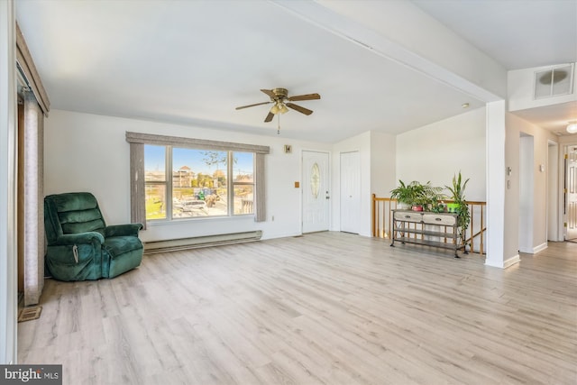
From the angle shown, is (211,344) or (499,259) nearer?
(211,344)

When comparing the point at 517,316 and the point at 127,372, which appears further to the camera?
the point at 517,316

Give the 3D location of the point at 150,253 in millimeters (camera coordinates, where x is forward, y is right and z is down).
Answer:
(5027, -2426, 1075)

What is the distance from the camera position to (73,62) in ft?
10.1

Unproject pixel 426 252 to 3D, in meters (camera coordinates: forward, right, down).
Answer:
(5.26, 2.54, 1.09)

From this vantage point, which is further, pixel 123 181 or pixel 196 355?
pixel 123 181

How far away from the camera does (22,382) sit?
1.35 m

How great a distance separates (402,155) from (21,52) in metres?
7.07

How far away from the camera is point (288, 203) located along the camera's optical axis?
684 cm

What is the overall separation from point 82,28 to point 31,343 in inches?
104

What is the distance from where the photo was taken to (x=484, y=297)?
3.09 meters

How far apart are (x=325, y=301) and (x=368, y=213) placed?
4160 mm

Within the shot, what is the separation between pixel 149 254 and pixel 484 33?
570 cm

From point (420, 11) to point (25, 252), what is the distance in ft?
15.1

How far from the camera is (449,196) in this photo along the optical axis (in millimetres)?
6398

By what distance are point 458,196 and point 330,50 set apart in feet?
12.0

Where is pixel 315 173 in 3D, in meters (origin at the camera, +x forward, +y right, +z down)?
(7.38, 0.68, -0.49)

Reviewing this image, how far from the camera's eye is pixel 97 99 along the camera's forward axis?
407cm

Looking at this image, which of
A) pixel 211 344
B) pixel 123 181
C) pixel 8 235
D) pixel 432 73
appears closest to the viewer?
pixel 8 235

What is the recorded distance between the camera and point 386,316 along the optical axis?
2.66 metres

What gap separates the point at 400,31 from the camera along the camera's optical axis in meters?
2.51

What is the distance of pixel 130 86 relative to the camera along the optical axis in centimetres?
373

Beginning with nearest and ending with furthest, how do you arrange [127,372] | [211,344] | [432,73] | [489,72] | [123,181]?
1. [127,372]
2. [211,344]
3. [432,73]
4. [489,72]
5. [123,181]
